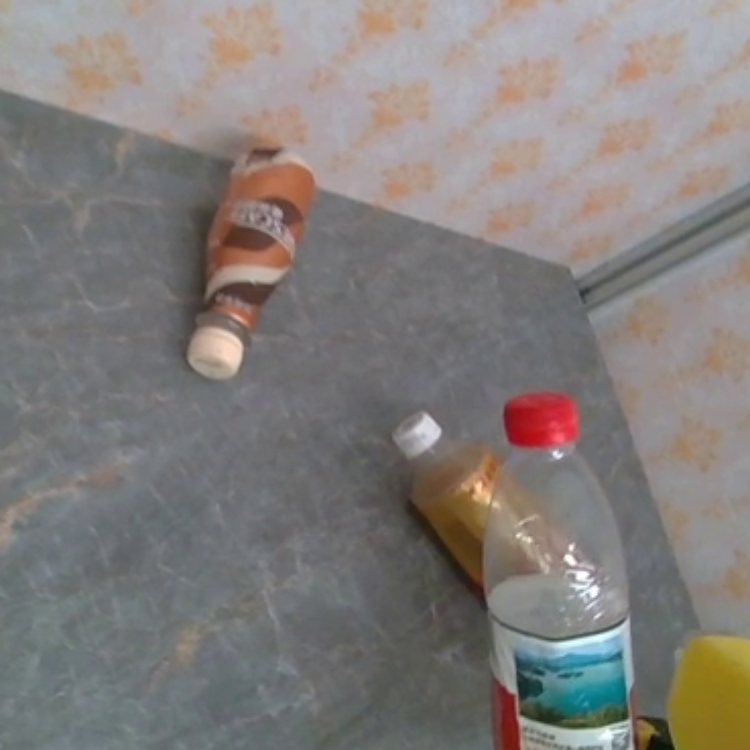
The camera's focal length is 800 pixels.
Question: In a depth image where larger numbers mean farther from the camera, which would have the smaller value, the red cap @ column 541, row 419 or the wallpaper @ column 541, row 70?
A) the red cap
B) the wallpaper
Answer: A)

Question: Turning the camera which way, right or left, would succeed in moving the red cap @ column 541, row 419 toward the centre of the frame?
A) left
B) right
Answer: B)

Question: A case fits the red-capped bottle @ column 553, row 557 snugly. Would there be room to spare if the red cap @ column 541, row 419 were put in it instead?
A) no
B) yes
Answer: B)

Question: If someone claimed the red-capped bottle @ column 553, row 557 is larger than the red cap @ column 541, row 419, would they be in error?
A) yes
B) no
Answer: B)

